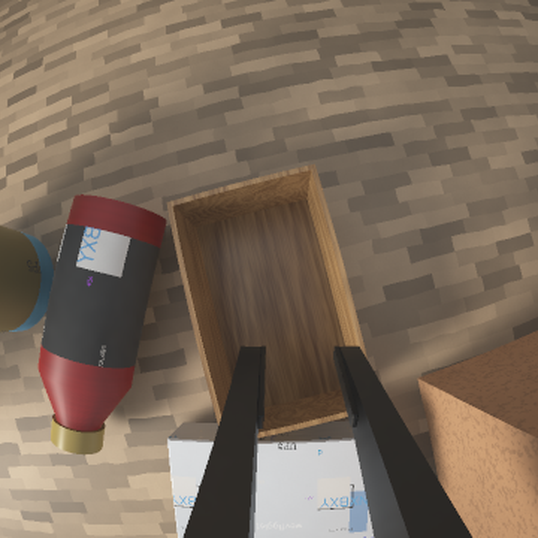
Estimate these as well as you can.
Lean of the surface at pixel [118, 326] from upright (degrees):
34°
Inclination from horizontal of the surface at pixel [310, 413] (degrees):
89°
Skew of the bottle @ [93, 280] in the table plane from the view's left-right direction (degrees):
78°
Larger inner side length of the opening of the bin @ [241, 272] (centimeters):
10.5 cm
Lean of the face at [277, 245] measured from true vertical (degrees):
90°
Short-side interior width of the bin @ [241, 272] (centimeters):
6.4 cm
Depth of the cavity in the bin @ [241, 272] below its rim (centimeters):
4.6 cm
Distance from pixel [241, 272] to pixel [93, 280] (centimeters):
7.9 cm
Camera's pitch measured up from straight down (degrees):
7°
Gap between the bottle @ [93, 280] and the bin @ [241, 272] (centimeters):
0.8 cm
